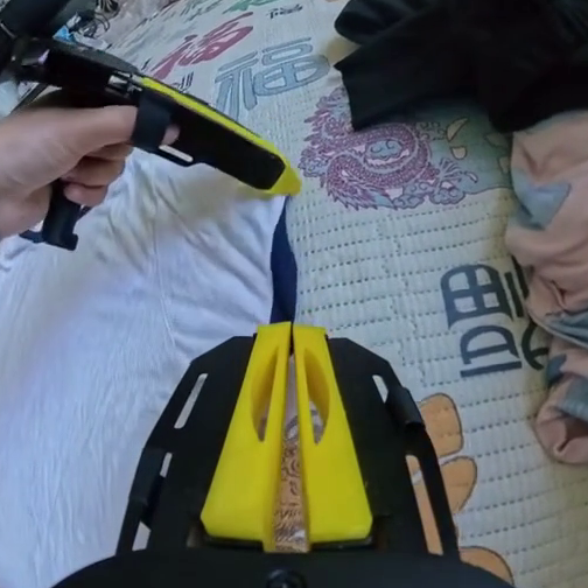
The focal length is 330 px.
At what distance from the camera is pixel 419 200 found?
20.4 cm

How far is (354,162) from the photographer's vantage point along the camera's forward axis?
0.23 metres

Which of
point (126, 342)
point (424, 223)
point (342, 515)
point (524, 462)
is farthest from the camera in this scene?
point (126, 342)

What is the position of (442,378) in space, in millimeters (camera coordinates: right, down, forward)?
(78, 42, 157)

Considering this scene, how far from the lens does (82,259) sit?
12.19 inches

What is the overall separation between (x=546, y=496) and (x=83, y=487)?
311 mm

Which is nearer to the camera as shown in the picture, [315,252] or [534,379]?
[534,379]

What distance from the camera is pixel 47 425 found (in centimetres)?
23.6

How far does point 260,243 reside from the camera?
229mm

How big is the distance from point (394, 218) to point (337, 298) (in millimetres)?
65

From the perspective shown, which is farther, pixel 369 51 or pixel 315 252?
pixel 369 51

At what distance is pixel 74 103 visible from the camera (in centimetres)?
13.6

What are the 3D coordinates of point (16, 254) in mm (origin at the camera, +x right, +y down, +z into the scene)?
(-437, -76, 411)

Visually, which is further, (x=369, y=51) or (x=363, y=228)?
(x=369, y=51)

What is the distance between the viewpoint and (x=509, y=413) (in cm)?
13.9

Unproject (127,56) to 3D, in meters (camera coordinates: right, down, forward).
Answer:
(-0.426, -0.639, 0.684)

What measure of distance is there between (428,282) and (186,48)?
1.963 feet

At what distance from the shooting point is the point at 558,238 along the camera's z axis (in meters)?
0.13

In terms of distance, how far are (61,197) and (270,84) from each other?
24.9 cm

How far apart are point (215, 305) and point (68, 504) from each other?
21.2 centimetres

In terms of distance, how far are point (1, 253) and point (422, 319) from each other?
67.2cm

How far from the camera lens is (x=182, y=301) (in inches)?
9.24

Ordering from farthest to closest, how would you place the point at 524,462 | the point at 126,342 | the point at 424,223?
1. the point at 126,342
2. the point at 424,223
3. the point at 524,462
